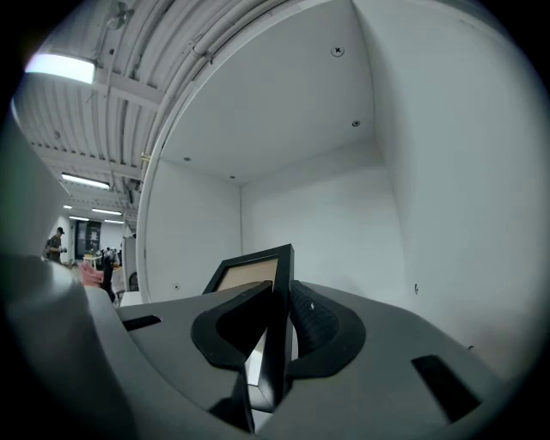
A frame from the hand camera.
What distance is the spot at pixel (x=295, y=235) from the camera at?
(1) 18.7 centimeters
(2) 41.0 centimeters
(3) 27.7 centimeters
(3)
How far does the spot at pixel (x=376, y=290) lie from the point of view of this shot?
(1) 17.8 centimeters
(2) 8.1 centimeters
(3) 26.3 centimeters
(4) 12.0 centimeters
(1)
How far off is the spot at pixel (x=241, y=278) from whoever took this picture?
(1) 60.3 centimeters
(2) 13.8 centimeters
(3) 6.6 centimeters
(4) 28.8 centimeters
(2)
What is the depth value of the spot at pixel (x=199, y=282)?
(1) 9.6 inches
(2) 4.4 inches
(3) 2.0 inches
(1)
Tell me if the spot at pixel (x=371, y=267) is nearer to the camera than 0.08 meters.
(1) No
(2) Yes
(1)
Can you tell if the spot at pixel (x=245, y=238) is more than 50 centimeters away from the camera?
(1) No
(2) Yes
(1)
